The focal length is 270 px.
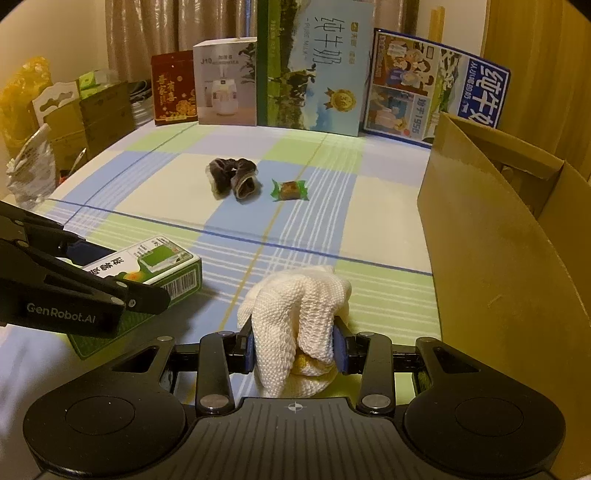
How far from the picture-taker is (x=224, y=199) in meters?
0.320

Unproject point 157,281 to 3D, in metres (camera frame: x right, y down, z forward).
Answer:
(-0.091, 0.017, 0.168)

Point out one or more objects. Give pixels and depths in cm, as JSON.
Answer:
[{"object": "open cardboard box", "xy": [517, 236], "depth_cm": 10.9}, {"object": "bunched white knitted cloth", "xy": [298, 318], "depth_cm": 11.9}]

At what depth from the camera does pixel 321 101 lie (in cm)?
44.9

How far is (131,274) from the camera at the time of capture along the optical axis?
163 mm

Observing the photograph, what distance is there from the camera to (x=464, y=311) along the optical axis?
0.165 meters

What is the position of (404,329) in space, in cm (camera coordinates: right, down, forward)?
(8.8, 5.9, 20.4)

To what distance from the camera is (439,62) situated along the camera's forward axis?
0.360 m

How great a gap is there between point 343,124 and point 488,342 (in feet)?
1.501

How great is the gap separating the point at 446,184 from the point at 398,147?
28.5 cm

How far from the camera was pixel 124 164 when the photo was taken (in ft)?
1.294

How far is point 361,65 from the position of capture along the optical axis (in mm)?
385

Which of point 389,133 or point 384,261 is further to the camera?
point 389,133

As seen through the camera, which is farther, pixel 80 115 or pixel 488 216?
pixel 80 115

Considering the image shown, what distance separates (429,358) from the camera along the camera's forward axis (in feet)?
0.242

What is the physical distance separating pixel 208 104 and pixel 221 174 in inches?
11.30

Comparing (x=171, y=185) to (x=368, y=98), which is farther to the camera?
(x=368, y=98)

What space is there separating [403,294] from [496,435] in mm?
200
